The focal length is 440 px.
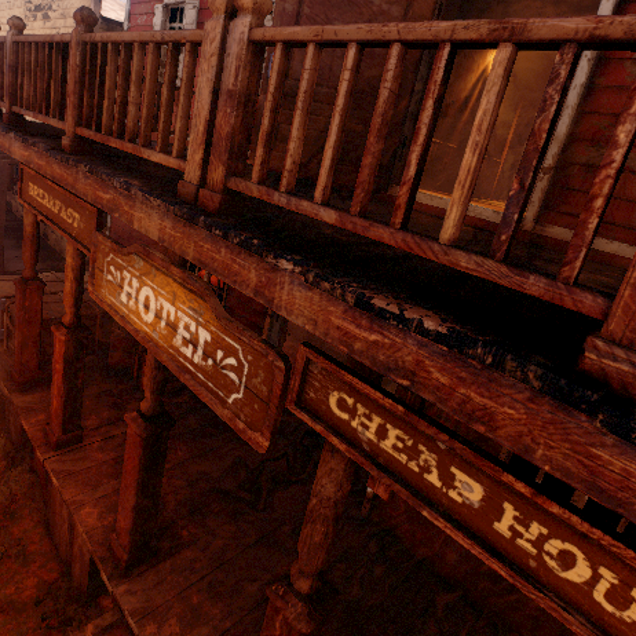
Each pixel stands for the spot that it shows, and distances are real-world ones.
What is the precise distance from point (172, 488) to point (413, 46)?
554cm

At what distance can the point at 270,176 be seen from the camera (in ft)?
17.2

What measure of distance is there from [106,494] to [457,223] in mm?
5328

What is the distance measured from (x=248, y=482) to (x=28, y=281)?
4.20 meters

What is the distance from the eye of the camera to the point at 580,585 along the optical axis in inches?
53.5

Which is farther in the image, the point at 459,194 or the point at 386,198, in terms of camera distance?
the point at 386,198

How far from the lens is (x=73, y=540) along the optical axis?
200 inches

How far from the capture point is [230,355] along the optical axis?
218 cm

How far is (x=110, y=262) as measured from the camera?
2.93m

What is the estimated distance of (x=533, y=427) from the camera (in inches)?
51.5

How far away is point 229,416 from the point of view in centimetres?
223

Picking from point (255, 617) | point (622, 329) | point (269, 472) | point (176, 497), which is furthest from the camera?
point (269, 472)

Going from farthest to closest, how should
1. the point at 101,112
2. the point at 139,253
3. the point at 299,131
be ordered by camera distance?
the point at 101,112, the point at 139,253, the point at 299,131

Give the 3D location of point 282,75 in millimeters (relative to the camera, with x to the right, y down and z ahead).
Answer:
(-168, -1146, 1958)

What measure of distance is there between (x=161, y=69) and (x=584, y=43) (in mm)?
8590

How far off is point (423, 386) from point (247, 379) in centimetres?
92

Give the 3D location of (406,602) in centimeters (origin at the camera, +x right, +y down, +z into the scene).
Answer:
(90, 296, 509)

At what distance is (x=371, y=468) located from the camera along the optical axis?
5.73 feet

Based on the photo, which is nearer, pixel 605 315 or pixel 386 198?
pixel 605 315

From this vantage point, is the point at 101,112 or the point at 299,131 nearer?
the point at 299,131

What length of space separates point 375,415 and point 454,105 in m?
7.63

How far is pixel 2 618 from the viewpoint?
4757 millimetres

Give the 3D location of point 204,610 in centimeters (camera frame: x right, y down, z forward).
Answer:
(-110, 274, 442)
